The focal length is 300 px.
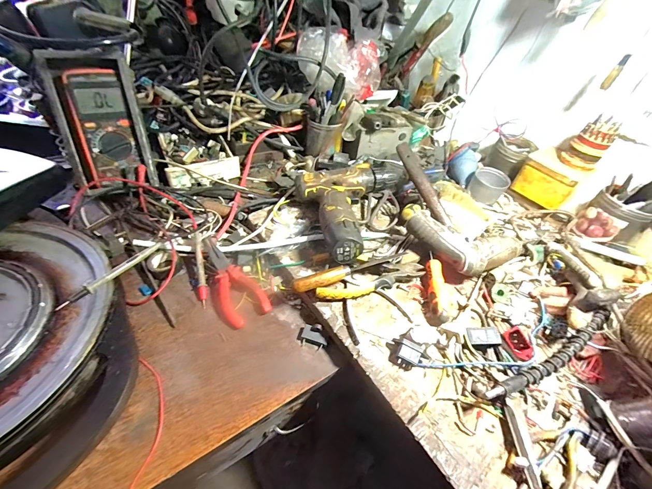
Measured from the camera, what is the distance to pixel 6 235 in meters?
0.41

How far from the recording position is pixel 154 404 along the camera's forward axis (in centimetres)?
34.1

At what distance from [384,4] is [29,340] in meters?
0.81

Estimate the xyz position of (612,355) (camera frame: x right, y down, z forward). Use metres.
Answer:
(0.377, 0.146, 0.393)

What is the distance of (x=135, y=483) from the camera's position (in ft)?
0.95

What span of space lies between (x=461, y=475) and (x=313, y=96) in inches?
25.31

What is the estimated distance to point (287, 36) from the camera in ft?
2.49

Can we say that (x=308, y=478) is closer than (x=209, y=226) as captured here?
No

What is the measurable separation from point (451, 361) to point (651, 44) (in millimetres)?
575

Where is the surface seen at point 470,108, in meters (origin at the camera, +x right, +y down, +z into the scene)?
(0.344, -0.323, 0.712)

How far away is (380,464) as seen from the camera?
983 millimetres

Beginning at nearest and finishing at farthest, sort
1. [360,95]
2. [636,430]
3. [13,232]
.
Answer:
[636,430]
[13,232]
[360,95]

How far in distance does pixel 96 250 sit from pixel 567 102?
2.716ft

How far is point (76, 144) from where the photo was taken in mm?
463

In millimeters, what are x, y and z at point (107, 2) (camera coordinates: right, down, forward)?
(-446, -495, 614)

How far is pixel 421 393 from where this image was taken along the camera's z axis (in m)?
0.34

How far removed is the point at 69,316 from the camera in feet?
1.14

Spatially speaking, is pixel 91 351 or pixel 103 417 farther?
pixel 91 351

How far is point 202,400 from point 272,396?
0.263 ft

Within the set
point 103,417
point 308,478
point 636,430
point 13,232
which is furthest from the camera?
point 308,478

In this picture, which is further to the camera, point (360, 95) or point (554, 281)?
point (360, 95)

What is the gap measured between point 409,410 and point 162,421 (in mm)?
271

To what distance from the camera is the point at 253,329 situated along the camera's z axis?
1.351ft
